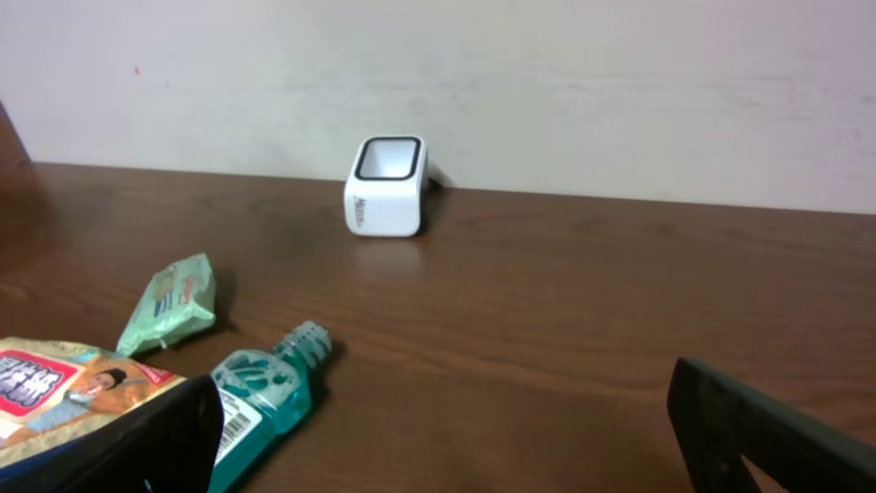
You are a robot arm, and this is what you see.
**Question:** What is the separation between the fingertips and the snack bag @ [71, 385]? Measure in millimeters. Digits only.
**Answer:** 316

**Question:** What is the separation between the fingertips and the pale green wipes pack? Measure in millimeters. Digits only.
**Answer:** 345

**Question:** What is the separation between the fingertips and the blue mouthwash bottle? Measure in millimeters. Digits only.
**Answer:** 224

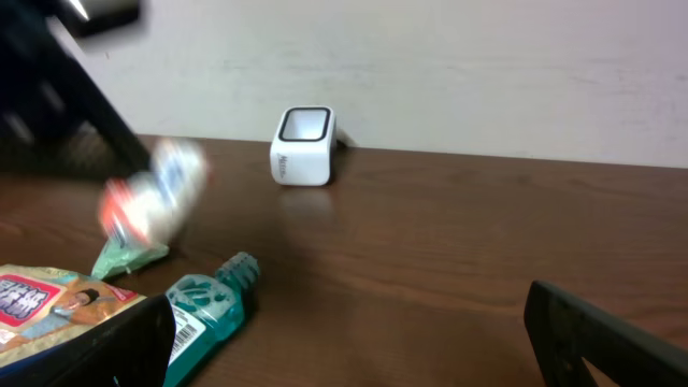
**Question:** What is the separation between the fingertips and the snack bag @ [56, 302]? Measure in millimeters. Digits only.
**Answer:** 317

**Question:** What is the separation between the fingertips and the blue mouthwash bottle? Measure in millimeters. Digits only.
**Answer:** 224

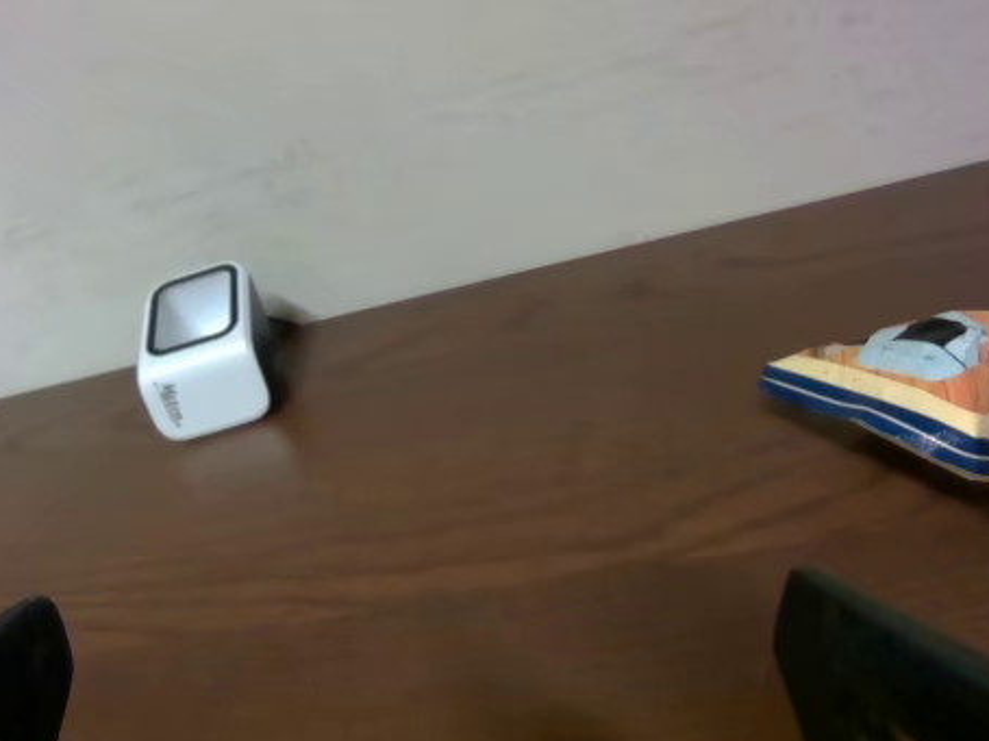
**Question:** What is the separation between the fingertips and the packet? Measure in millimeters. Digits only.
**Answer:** 284

